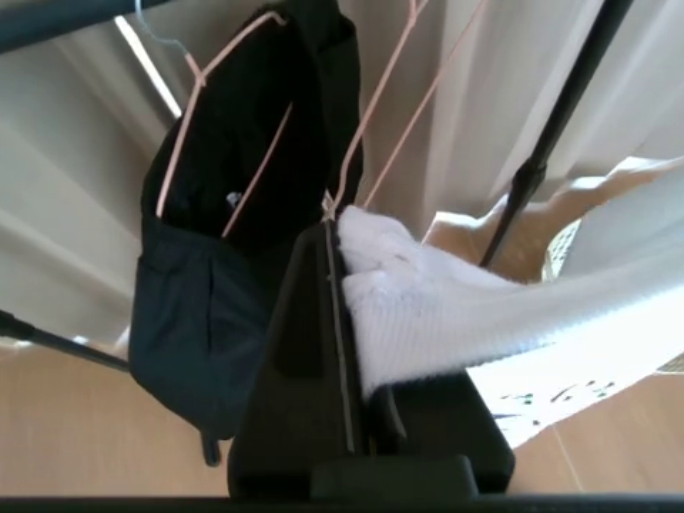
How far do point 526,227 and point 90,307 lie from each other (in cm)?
128.9

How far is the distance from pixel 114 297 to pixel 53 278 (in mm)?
186

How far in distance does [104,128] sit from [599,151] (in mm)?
1154

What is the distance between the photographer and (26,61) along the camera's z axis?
1.803 feet

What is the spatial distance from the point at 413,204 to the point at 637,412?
2.575ft

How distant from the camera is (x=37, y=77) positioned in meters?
0.57

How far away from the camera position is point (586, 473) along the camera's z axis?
119.9cm

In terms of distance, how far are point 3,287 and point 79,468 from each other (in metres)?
0.60

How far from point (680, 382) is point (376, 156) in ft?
3.27

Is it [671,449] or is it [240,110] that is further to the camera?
[671,449]

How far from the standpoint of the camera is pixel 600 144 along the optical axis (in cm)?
120.6

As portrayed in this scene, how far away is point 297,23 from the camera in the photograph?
0.40m

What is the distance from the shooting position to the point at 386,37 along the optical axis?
2.302 feet

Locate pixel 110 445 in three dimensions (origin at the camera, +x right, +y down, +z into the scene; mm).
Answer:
(-676, 551, 1314)

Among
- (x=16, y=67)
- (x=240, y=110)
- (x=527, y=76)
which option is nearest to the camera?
(x=240, y=110)

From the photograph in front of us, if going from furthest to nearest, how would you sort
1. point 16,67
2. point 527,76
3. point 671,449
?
point 671,449 → point 527,76 → point 16,67

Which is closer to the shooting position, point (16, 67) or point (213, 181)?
point (213, 181)

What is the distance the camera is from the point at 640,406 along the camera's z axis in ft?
4.11

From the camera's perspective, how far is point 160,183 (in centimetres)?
35.3

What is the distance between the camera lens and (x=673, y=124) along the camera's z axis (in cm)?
121.7

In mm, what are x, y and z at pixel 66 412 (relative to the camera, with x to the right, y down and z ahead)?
(-842, 477, 1365)

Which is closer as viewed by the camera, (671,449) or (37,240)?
(37,240)

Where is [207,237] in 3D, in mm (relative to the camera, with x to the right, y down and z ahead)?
(-116, -17, 394)
